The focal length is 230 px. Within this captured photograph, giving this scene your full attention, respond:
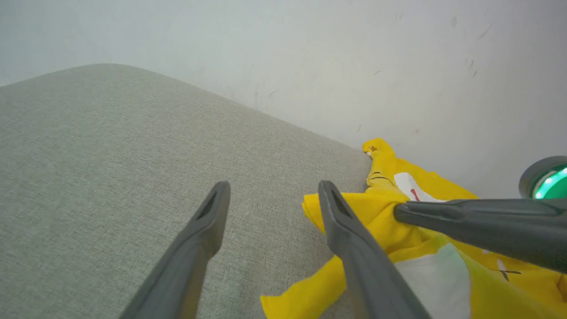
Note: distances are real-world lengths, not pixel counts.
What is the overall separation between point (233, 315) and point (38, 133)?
242mm

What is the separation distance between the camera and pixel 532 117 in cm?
45.6

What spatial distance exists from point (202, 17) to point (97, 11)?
0.831 ft

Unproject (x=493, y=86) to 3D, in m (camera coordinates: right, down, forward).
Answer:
(0.423, -0.147, 0.439)

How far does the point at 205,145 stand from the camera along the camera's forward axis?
0.259 m

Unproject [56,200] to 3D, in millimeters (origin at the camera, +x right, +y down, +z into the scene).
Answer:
(-167, 30, 159)

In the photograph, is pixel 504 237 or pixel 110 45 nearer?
pixel 504 237

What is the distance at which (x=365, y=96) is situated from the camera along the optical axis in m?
0.495

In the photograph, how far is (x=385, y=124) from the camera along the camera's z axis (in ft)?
1.711

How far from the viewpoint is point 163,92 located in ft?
1.126

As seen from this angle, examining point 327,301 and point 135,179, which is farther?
point 135,179

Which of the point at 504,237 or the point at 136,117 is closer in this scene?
the point at 504,237

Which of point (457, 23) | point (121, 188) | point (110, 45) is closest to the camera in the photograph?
point (121, 188)

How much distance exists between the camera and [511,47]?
0.398 meters

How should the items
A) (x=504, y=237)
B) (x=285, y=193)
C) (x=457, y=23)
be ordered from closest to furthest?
(x=504, y=237)
(x=285, y=193)
(x=457, y=23)

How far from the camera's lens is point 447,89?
0.458 metres

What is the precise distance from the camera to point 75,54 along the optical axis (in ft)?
1.781

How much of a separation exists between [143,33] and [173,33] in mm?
73

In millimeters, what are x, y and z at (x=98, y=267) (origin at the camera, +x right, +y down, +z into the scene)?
(-116, 68, 138)

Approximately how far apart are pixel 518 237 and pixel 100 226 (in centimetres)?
23.9

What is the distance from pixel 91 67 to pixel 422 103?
2.076 feet

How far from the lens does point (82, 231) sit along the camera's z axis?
0.490 ft

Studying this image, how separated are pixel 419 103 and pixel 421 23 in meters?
0.157
